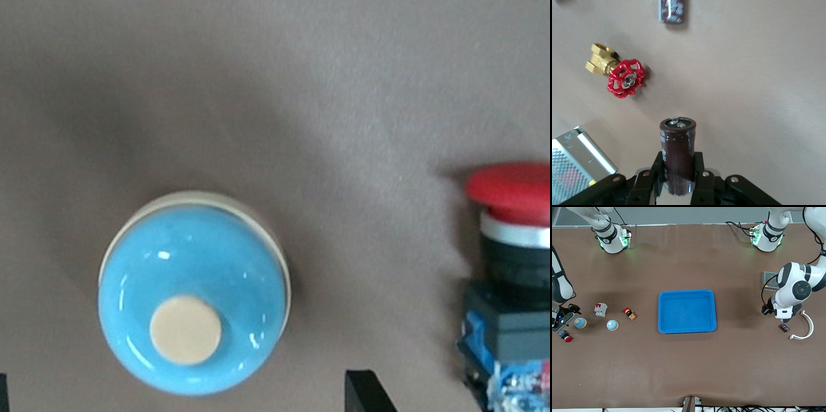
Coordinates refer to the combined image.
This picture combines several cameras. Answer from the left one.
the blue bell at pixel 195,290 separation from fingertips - 0.028 meters.
